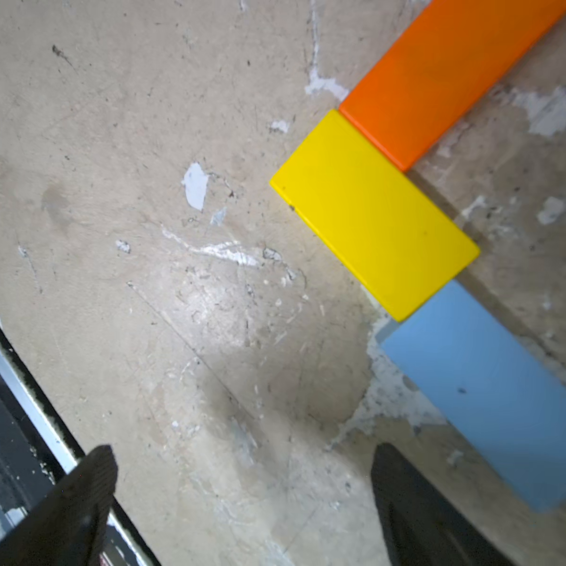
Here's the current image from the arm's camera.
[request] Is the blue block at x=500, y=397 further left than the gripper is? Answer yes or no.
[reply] no
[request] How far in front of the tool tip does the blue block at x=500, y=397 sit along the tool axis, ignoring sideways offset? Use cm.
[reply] 0.6 cm
